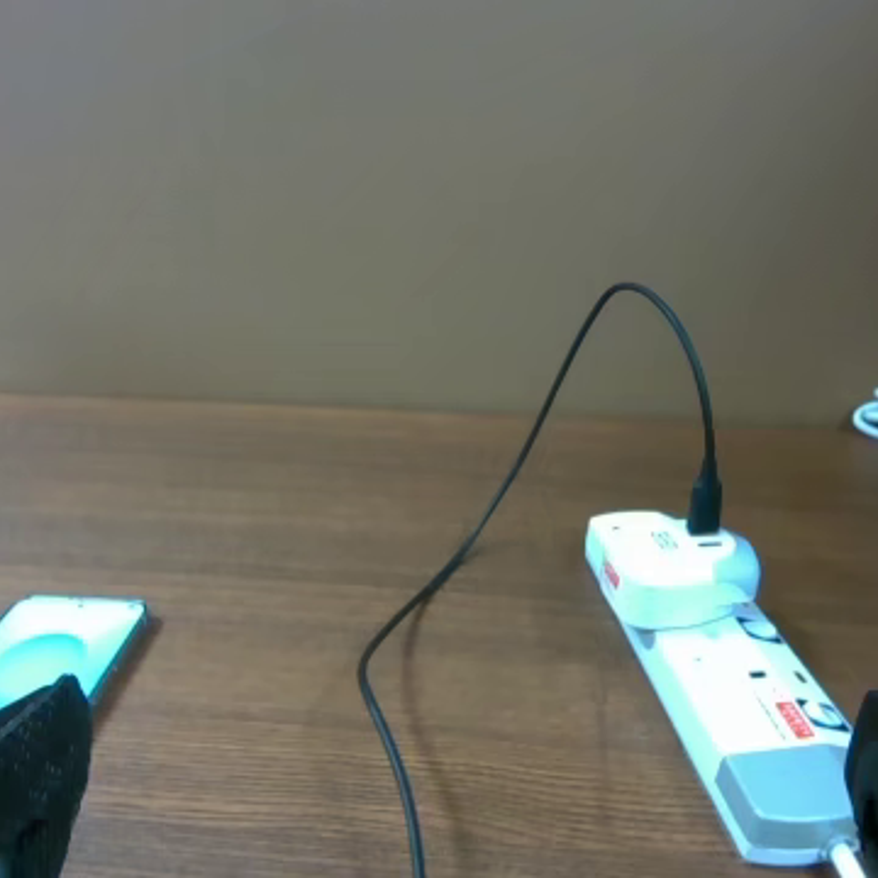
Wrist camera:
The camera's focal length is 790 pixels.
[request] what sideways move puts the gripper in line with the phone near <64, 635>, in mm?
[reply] 192 mm left or so.
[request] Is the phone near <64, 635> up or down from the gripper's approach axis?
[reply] It's down in the gripper's frame.
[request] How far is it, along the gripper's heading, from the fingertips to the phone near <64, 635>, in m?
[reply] 0.22 m forward.
